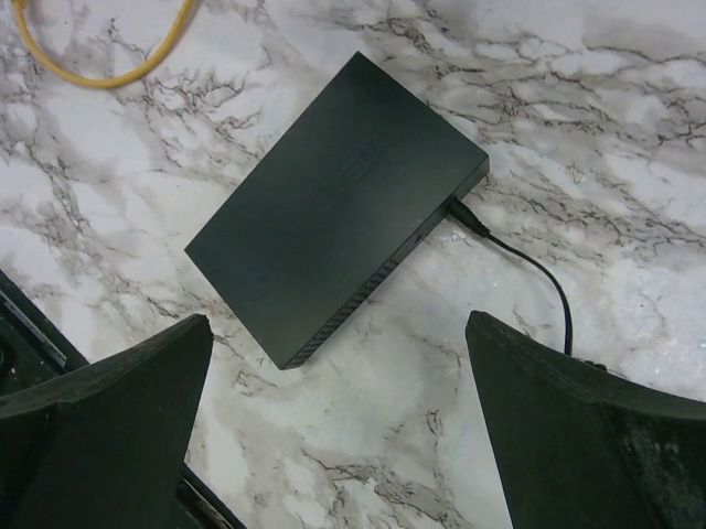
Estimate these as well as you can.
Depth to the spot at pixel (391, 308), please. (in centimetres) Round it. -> About 25 cm from the camera.
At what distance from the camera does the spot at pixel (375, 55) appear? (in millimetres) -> Roughly 270 mm from the viewpoint.
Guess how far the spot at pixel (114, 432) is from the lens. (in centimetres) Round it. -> The depth is 9 cm.
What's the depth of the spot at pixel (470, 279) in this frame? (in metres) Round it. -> 0.24 m or so.
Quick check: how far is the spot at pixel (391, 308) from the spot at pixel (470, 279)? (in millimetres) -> It comes to 47 mm.
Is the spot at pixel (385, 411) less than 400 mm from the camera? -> yes
